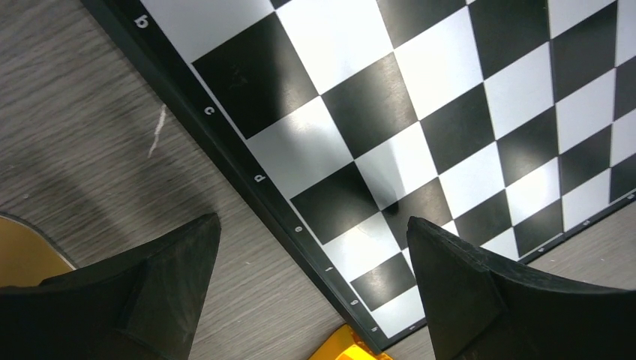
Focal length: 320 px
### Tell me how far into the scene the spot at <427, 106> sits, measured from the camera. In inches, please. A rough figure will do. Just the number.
5

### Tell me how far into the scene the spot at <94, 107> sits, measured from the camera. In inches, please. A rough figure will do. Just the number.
5

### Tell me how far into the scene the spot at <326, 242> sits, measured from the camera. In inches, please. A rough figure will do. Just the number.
6

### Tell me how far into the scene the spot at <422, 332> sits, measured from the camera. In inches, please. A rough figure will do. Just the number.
9

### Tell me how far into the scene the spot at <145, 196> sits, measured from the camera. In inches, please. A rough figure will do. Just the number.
5

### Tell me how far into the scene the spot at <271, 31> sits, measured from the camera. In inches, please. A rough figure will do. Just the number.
4

